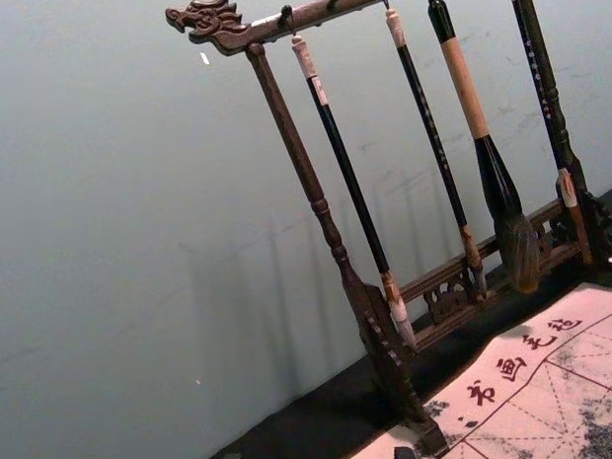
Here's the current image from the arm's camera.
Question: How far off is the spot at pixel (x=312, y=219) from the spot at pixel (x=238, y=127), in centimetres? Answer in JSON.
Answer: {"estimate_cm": 11.5}

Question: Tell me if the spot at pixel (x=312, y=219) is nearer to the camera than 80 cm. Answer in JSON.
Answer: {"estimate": true}

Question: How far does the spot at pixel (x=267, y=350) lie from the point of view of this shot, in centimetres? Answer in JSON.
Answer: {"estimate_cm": 39.2}

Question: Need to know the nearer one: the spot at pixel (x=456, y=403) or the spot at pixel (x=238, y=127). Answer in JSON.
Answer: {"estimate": "spot at pixel (x=456, y=403)"}

